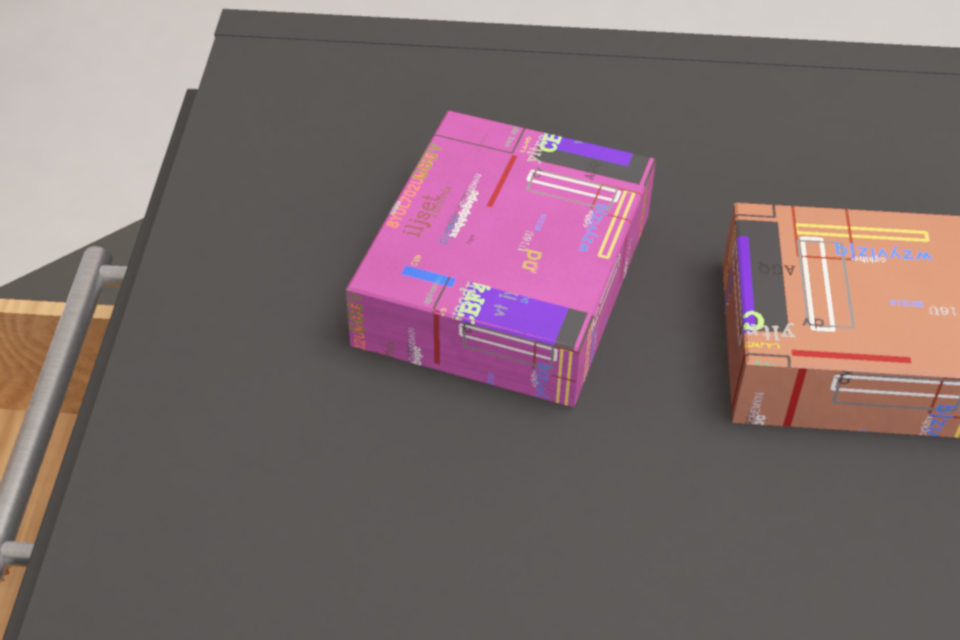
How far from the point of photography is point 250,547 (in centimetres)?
37.9

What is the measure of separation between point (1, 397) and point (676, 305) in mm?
381

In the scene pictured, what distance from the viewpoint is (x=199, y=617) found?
0.36 m

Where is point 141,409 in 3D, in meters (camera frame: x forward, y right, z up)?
(0.411, -0.099, -0.026)

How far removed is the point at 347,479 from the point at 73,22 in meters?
2.07

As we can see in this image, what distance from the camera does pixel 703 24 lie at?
2.31 m

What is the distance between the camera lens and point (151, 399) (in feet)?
1.36

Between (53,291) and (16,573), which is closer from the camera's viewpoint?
(16,573)

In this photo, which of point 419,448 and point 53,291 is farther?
point 53,291

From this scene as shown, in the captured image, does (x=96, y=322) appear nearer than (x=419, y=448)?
No

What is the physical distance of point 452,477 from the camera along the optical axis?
396mm

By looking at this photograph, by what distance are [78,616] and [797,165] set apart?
28.1cm

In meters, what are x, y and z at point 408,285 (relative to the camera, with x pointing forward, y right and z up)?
(0.409, -0.021, 0.010)

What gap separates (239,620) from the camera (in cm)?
36.4

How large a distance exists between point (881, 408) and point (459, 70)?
0.21m

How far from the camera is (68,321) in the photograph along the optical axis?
0.51 m

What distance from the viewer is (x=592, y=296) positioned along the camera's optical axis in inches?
16.04

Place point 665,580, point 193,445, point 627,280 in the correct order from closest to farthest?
point 665,580
point 193,445
point 627,280

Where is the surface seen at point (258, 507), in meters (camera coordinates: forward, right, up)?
(0.388, -0.061, -0.052)

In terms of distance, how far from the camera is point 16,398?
0.68 m

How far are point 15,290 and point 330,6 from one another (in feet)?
4.92

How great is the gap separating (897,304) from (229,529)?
0.20 meters

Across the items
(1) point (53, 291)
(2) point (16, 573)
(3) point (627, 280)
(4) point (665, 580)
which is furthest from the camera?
(1) point (53, 291)
